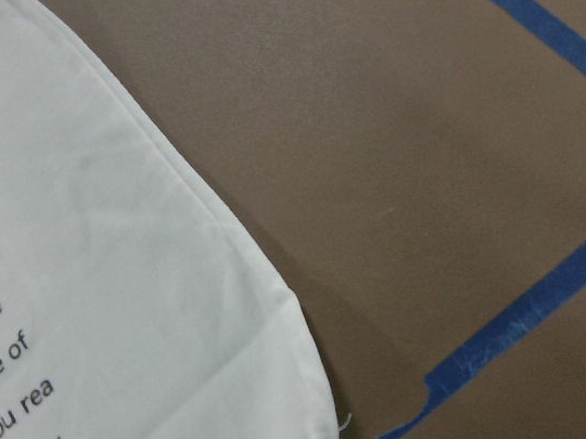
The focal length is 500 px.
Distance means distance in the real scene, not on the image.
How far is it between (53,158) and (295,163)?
0.377ft

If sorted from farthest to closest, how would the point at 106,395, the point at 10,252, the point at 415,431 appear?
the point at 10,252 → the point at 106,395 → the point at 415,431

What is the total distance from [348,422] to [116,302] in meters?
0.103

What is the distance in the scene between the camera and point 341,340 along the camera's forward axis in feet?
0.600

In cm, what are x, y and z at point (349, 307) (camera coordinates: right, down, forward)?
(2.1, 3.2, 18.4)

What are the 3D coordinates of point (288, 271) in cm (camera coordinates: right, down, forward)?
(-0.2, 2.0, 19.2)

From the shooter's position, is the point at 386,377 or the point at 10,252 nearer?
the point at 386,377

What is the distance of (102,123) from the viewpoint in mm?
224

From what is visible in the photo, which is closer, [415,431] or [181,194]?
[415,431]

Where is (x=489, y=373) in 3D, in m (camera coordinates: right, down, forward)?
(0.065, 0.051, 0.169)

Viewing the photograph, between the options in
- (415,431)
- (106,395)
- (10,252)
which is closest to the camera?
(415,431)

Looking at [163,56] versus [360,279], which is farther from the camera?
[163,56]

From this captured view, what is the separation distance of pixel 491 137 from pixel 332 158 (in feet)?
0.190

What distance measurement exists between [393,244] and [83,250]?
131 millimetres

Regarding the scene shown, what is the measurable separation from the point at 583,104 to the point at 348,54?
0.285 feet

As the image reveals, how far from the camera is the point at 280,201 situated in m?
0.199

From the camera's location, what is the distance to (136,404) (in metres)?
0.195

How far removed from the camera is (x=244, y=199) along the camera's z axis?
20.2cm

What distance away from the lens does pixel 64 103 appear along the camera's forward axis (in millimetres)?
232

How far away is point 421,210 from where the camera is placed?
0.185 meters

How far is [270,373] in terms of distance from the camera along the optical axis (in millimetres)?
183

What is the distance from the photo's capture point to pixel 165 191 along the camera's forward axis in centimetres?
21.0

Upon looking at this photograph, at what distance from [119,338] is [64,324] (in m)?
0.028
